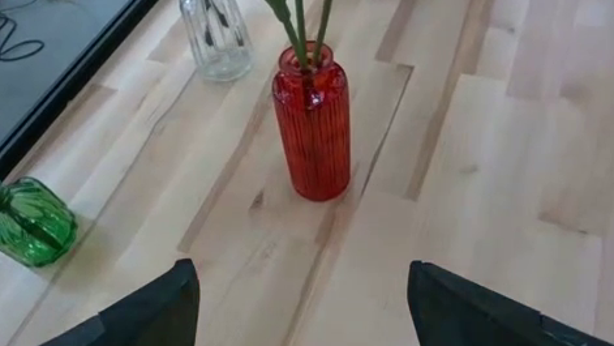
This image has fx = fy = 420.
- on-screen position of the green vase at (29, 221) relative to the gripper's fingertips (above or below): Above.
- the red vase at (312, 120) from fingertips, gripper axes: Right by 0.8 in; up by 0.4 in; forward by 7.5 in.
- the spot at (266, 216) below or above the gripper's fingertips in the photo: Above.
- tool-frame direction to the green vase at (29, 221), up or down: Down.
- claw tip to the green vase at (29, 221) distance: 12.7 in.
